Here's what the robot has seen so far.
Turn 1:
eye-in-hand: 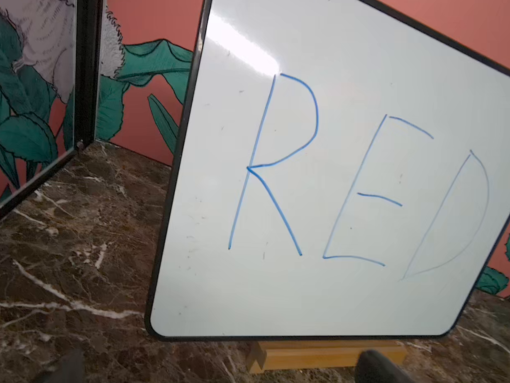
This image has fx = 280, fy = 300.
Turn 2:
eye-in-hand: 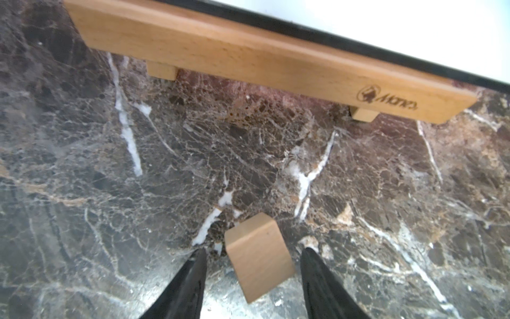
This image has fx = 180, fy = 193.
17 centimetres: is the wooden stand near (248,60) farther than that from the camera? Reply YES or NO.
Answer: NO
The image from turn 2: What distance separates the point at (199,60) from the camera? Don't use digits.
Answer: eight centimetres
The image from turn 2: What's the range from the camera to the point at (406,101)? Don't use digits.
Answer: nine centimetres
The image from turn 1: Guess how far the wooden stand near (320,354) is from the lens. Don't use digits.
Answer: twenty-nine centimetres
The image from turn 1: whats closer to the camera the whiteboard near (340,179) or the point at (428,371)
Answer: the whiteboard near (340,179)
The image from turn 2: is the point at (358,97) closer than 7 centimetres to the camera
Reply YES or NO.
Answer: NO
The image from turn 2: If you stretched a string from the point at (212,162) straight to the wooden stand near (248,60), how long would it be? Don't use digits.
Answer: seven centimetres
